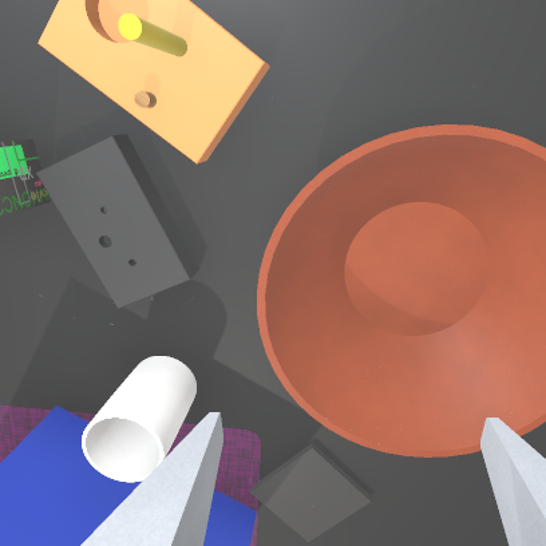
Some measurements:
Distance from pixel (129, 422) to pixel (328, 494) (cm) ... 14.4 centimeters
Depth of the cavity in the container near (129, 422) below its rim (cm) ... 5.7 centimeters
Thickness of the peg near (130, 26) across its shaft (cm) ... 0.9 centimeters
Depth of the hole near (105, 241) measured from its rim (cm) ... 0.5 centimeters
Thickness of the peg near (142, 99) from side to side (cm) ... 0.7 centimeters
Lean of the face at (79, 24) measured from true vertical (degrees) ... 90 degrees
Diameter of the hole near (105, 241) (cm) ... 0.7 centimeters
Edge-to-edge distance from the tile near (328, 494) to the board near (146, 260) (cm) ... 14.1 centimeters
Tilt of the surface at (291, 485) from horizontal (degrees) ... 0 degrees
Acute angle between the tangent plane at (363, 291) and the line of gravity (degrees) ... 90 degrees
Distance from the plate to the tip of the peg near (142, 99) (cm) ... 0.8 centimeters
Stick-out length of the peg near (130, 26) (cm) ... 5.1 centimeters
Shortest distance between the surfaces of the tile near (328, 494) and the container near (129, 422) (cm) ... 7.6 centimeters
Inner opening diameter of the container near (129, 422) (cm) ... 4.0 centimeters
